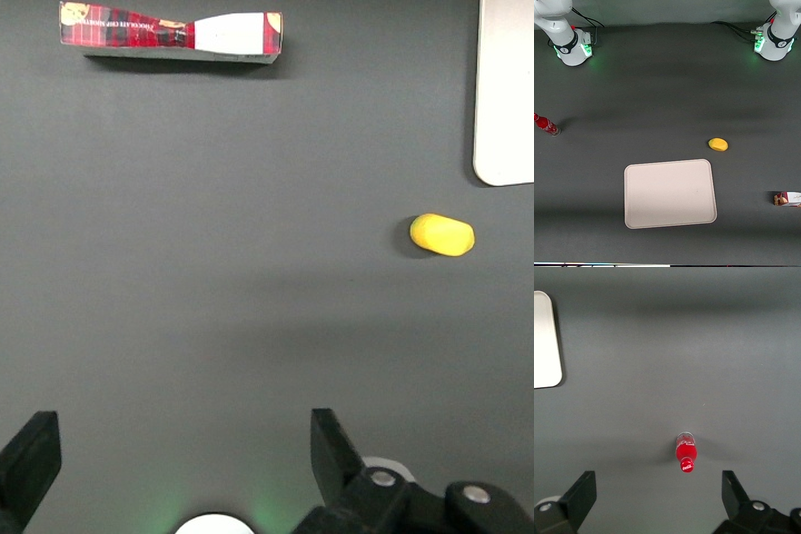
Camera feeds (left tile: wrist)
To have my jaws aim straight at the red cookie box at pixel (170,31), which way in my camera view: up or down? Answer: up
Is the red cookie box at pixel (170,31) further left than the gripper is? Answer: yes
How far must the jaws travel forward to reach the level of the red cookie box at pixel (170,31)? Give it in mm. Answer: 333
